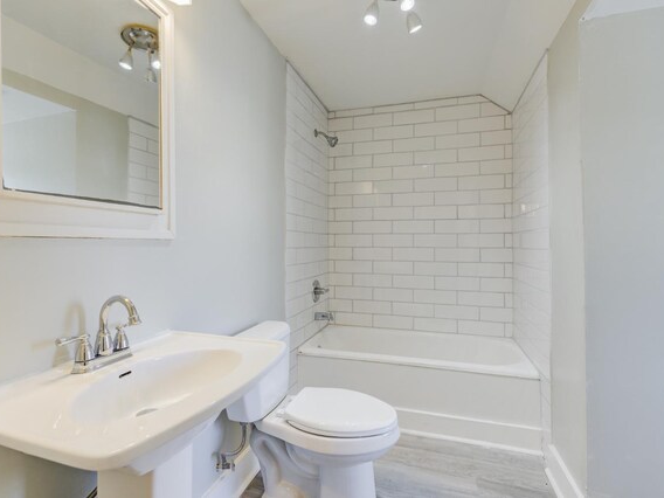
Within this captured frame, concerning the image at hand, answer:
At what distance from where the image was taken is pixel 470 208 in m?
2.81

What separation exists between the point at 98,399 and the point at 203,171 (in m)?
0.96

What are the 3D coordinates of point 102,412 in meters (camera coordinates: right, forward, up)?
(-0.57, 0.84, -0.41)

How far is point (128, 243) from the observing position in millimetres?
1112

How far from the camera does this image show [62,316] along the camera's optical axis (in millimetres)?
906

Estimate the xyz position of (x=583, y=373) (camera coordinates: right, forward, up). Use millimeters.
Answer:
(1047, 1459, -518)

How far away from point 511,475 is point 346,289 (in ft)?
5.60

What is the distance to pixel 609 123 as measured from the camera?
1.40 metres

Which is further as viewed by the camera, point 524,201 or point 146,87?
point 524,201

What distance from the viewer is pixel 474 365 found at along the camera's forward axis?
7.19ft

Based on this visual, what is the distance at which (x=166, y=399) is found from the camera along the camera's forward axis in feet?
3.39

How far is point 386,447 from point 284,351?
675mm

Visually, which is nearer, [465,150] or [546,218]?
[546,218]

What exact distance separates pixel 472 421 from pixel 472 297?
0.97 m

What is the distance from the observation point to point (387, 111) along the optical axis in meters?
2.99

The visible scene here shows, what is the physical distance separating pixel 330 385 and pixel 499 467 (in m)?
1.07

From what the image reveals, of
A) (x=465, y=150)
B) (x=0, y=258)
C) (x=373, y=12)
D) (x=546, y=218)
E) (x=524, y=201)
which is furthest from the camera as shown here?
(x=465, y=150)

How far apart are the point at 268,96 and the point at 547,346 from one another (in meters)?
2.13

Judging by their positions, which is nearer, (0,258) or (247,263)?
(0,258)

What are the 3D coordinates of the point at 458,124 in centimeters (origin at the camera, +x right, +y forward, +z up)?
(103, 282, 101)

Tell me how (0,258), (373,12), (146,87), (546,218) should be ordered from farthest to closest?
(546,218), (373,12), (146,87), (0,258)

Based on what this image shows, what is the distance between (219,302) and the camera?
158 cm

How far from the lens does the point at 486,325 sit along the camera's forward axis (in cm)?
276
